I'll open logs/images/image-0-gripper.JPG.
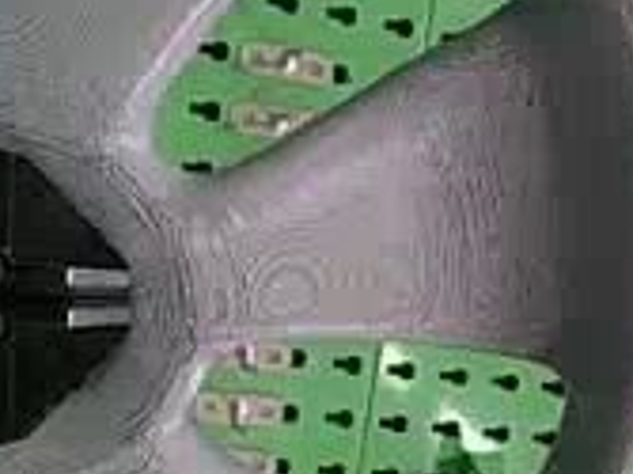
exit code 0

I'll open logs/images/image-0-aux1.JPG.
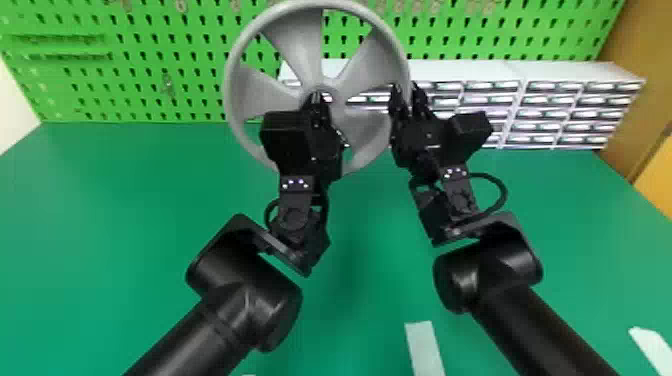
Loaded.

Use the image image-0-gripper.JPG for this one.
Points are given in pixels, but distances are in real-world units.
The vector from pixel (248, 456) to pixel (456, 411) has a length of 19.2 cm.
